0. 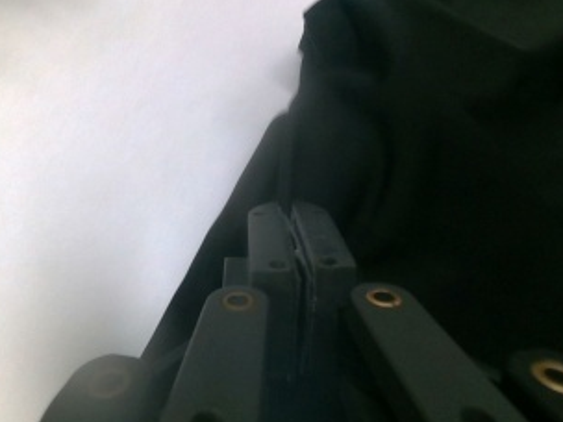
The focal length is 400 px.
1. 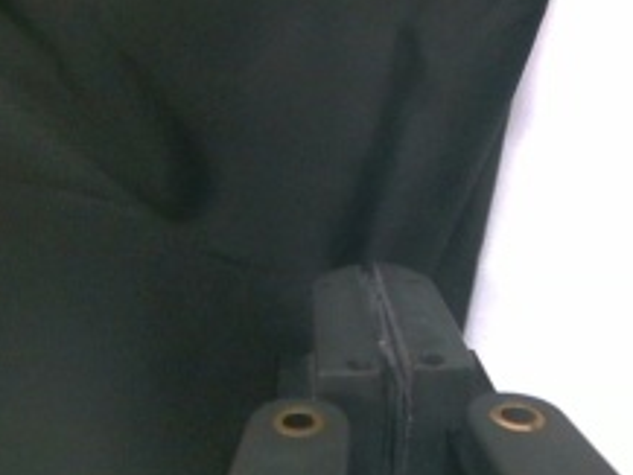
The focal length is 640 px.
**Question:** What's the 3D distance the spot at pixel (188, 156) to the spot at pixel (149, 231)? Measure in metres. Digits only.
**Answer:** 0.023

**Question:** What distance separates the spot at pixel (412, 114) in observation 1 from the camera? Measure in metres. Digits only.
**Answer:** 0.172

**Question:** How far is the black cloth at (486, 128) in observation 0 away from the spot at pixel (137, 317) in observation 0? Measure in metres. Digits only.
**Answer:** 0.121

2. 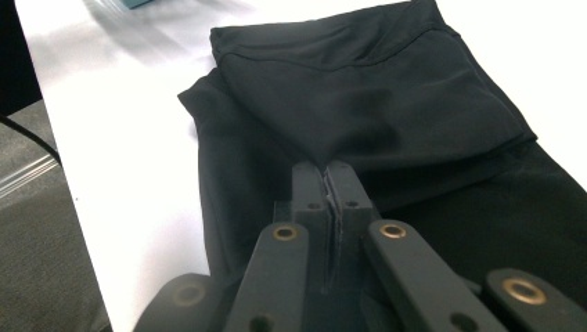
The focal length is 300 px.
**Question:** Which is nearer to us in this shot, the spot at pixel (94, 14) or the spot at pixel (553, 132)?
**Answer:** spot at pixel (553, 132)

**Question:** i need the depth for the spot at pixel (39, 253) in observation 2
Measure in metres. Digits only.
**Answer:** 0.301

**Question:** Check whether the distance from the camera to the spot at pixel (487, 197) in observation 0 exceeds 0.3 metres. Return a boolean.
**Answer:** false

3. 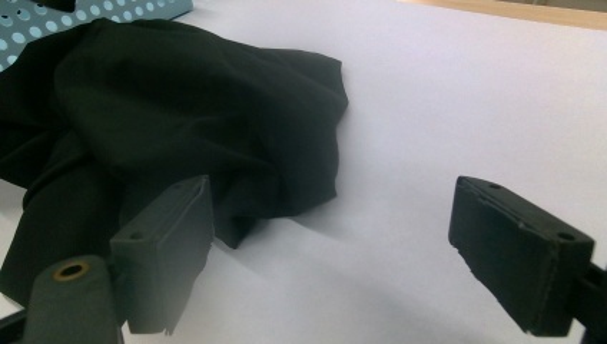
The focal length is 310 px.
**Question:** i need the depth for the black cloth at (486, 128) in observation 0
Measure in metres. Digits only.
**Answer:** 0.128

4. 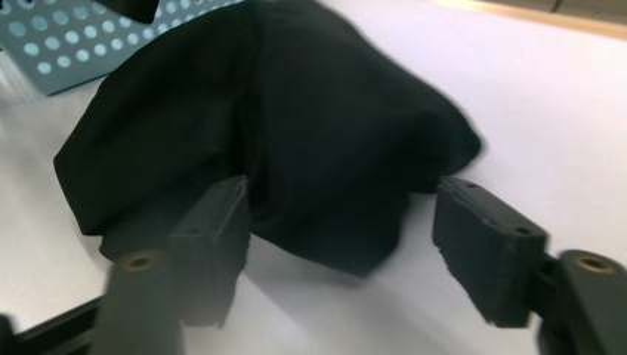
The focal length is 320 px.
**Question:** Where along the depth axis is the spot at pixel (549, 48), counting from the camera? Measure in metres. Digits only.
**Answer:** 0.270

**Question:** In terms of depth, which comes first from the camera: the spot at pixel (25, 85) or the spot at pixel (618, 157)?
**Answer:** spot at pixel (618, 157)

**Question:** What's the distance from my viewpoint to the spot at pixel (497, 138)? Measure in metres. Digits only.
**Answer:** 0.197

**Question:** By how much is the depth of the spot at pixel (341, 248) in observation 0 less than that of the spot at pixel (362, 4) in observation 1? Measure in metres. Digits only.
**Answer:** 0.104

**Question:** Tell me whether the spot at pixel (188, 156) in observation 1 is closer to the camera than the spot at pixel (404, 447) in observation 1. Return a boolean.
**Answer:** false

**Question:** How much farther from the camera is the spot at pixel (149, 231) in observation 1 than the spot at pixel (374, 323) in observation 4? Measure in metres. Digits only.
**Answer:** 0.045

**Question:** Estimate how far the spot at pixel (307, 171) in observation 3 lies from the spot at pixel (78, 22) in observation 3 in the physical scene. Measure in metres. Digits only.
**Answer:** 0.318

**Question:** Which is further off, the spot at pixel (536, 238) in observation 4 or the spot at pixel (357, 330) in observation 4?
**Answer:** spot at pixel (357, 330) in observation 4

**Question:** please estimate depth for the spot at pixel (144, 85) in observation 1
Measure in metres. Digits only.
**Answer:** 0.184

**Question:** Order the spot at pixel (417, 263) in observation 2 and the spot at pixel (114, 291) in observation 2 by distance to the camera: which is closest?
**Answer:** spot at pixel (417, 263) in observation 2

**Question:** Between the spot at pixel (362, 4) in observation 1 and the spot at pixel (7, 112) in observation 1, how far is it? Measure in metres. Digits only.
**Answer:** 0.107

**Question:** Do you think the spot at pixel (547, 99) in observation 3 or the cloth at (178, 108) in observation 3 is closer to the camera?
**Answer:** cloth at (178, 108) in observation 3

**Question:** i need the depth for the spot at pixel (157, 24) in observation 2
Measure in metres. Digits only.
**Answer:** 0.316

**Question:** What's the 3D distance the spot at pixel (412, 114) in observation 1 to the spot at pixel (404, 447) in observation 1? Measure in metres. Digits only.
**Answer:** 0.111

